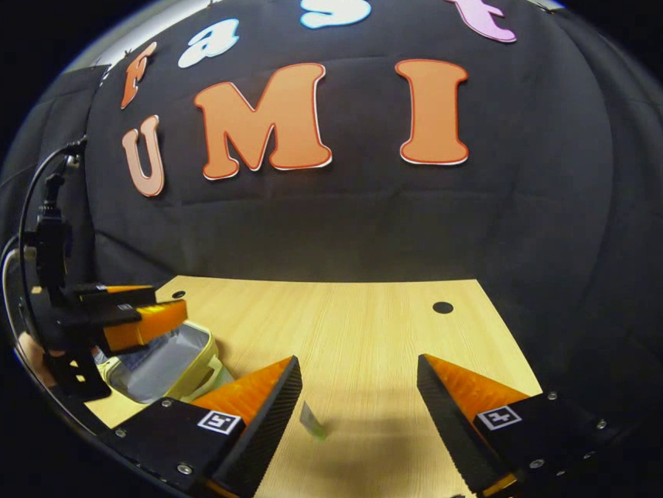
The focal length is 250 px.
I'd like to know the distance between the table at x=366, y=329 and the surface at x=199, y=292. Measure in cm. 57.2
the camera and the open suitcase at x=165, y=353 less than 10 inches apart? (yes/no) no
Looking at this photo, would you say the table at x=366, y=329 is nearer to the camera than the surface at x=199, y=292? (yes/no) yes
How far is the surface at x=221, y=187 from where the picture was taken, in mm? 624
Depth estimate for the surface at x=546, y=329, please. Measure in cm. 55.4
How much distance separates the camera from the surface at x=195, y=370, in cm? 35.5
